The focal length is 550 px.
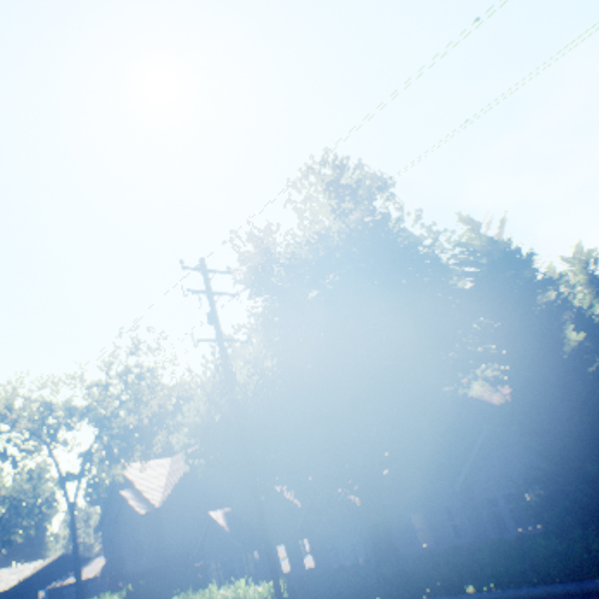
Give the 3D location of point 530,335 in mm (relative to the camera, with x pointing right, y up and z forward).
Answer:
(6227, -996, 15830)

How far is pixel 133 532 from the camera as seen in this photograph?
44579 millimetres

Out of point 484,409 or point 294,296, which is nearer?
point 294,296

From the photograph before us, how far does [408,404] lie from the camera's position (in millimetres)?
17095

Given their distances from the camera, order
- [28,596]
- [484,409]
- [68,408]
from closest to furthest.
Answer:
[484,409]
[68,408]
[28,596]

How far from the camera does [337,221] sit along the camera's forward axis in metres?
17.6

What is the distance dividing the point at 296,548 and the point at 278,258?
19.2 m

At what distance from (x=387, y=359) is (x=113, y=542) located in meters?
41.0

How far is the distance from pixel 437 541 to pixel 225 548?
574 inches

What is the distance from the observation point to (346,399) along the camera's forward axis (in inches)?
631

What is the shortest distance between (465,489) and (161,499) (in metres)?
25.8

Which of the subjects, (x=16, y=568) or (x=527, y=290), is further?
(x=16, y=568)

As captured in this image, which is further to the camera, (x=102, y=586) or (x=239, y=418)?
(x=102, y=586)

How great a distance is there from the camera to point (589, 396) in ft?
52.8

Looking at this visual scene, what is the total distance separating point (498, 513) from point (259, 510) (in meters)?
13.2

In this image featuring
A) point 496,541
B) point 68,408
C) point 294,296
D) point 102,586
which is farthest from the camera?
point 102,586

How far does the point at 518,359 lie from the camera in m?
16.3

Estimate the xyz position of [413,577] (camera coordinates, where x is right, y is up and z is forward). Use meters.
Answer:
(3.12, -7.89, 16.47)

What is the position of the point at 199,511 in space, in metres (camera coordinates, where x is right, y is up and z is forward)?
(-8.22, -16.99, 44.47)

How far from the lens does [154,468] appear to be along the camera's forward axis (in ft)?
156

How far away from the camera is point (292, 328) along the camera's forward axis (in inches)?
650

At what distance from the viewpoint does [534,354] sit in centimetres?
1619

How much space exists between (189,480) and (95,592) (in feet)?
48.2
